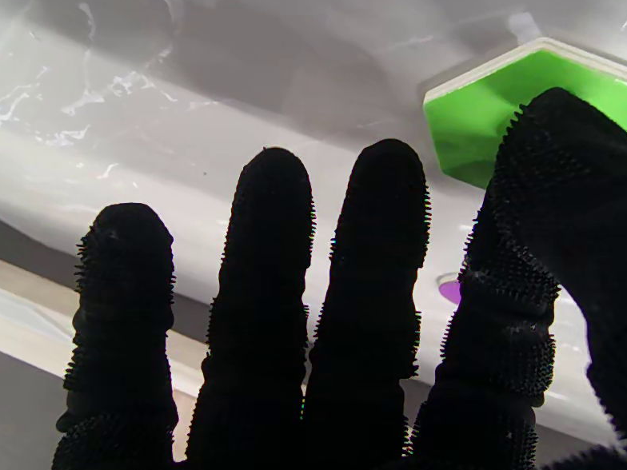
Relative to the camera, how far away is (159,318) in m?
0.097

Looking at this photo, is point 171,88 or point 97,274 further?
point 171,88

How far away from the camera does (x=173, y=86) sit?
0.126m

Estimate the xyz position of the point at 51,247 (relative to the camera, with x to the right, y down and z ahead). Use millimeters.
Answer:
(-344, 16, 583)

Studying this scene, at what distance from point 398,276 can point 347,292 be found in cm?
1.1

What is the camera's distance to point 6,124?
20.6 centimetres

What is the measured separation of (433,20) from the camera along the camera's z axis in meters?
0.077

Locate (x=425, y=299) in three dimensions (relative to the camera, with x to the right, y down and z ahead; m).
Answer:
(0.059, 0.034, 0.228)

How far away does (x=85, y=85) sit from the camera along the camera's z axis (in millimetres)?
144

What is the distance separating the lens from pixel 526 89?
82mm

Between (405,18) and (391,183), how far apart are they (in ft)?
0.099

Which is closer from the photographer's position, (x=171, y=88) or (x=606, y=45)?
(x=606, y=45)

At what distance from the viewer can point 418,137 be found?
0.109 metres

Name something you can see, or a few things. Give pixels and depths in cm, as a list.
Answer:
- green hexagon (486, 109): 9.0 cm

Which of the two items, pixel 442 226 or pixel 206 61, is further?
pixel 442 226

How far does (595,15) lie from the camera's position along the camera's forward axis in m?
0.066

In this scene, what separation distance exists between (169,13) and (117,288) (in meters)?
0.062
